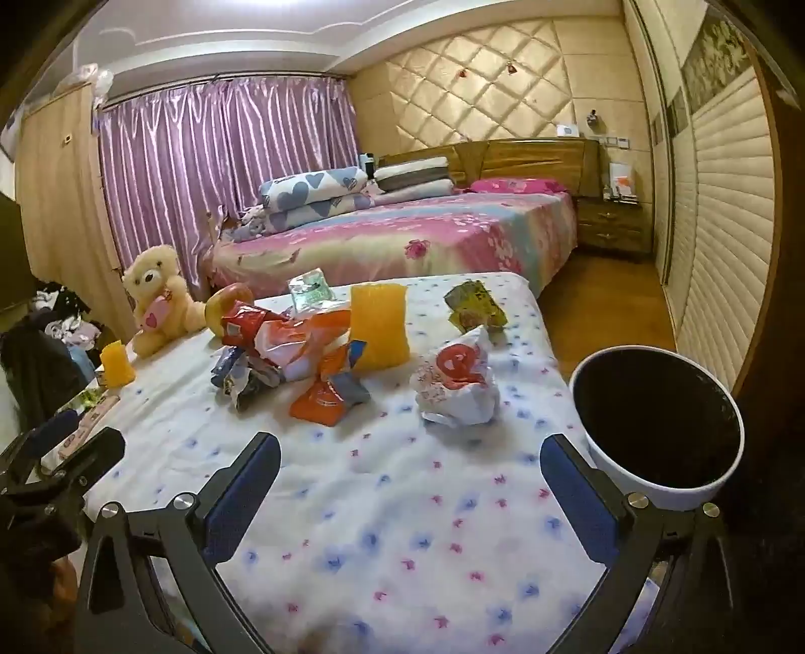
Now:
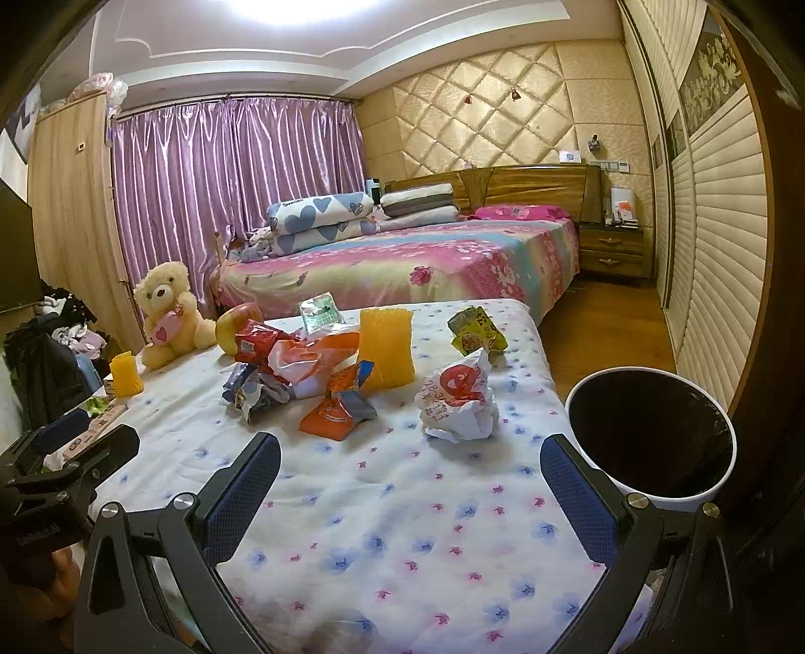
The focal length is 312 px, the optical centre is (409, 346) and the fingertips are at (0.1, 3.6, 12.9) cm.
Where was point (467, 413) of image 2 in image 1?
[466, 397]
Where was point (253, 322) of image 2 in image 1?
[240, 303]
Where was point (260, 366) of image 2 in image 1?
[248, 349]
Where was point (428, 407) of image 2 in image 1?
[424, 390]
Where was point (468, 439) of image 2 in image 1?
[468, 424]
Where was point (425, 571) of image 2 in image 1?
[424, 570]
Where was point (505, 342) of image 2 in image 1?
[505, 317]
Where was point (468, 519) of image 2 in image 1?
[468, 513]
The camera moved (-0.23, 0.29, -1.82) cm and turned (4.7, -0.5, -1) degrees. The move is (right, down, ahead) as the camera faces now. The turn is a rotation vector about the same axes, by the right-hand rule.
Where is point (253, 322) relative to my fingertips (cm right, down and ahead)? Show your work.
In image 1: (240, 303)
Lens distortion: too large to triangulate
Depth ~ 31.8 cm
Right of the camera ~ -17.5 cm
Down from the camera ~ -2.7 cm
Offset = (right, down, depth) - fingertips = (-17.5, -2.7, 31.8) - (0.1, 3.6, 12.9) = (-17.6, -6.3, 18.9) cm
Between the fingers? no
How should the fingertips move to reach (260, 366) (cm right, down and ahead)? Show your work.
In image 1: (248, 349)
Lens distortion: small
With the camera's turn undone = (248, 349) rotated by (-4.7, 0.5, 1) degrees = (251, 372)
Disparity in x = 251 - 260 = -9 px, too small to triangulate
Depth ~ 30.3 cm
Right of the camera ~ -15.7 cm
Down from the camera ~ 2.1 cm
Offset = (right, down, depth) - fingertips = (-15.7, 2.1, 30.3) - (0.1, 3.6, 12.9) = (-15.8, -1.5, 17.4) cm
Between the fingers? no
